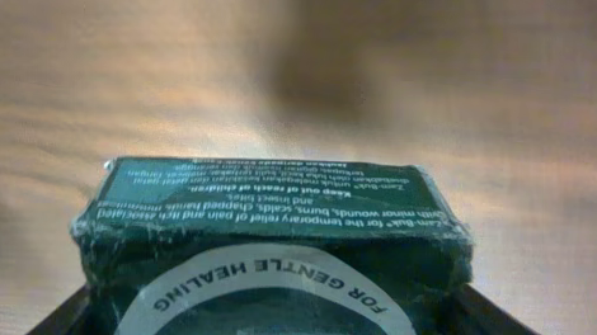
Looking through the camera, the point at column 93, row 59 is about 18.7 cm away.
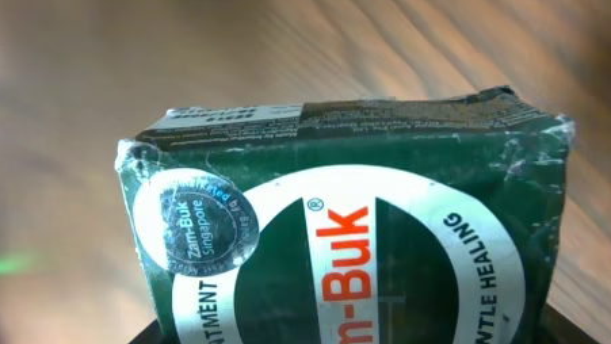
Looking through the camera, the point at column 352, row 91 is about 20.8 cm away.
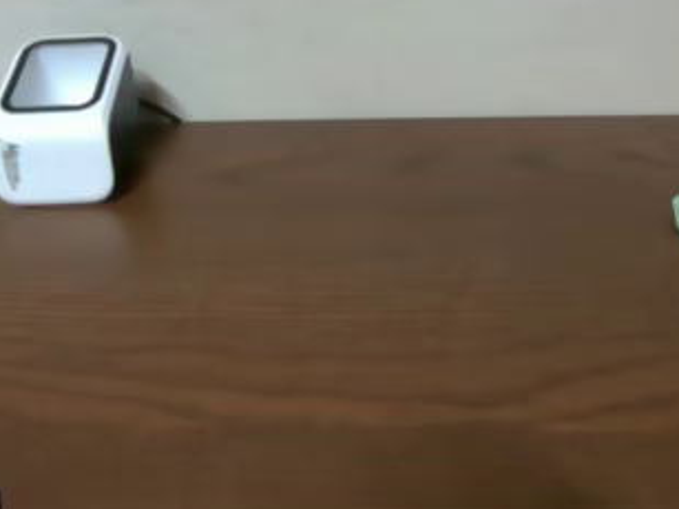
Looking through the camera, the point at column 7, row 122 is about 47.5 cm away.
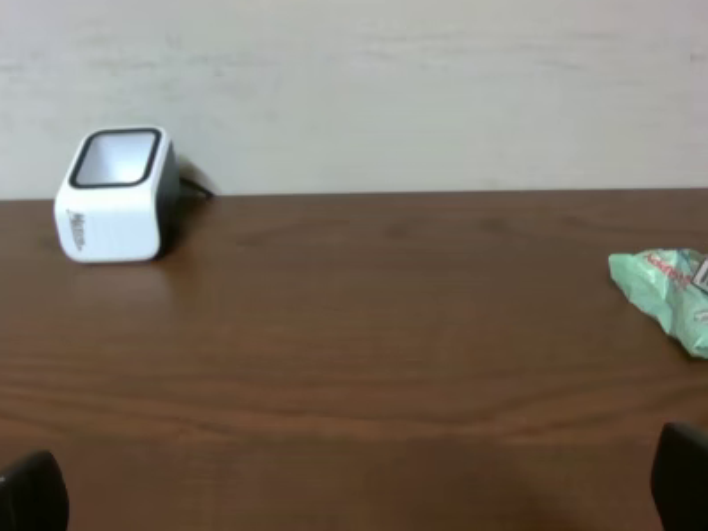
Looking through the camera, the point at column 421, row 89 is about 55.5 cm away.
